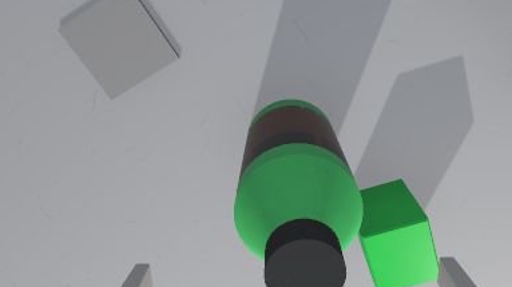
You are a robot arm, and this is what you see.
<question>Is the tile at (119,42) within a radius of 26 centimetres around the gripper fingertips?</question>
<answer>yep</answer>
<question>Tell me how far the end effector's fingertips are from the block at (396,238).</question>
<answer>The fingertips are 11.7 centimetres from the block at (396,238).</answer>
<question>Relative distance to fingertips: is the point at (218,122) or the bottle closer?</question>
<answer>The bottle is closer.</answer>
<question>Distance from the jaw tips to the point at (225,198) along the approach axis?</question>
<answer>The point at (225,198) is 13.6 centimetres ahead.</answer>
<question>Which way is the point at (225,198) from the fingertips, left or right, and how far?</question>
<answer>Probably 4.5 centimetres left.</answer>
